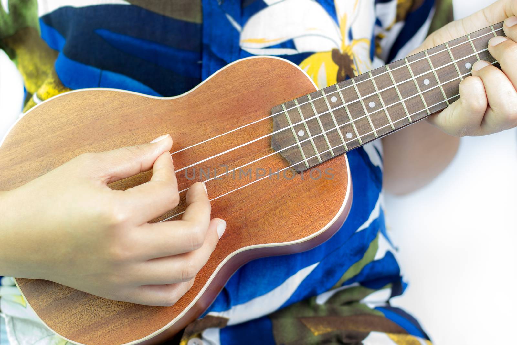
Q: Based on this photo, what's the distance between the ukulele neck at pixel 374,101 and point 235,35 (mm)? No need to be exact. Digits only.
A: 126
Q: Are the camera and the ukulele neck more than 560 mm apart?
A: No.
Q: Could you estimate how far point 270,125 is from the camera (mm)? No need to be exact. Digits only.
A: 291
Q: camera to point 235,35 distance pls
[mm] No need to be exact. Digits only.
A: 326
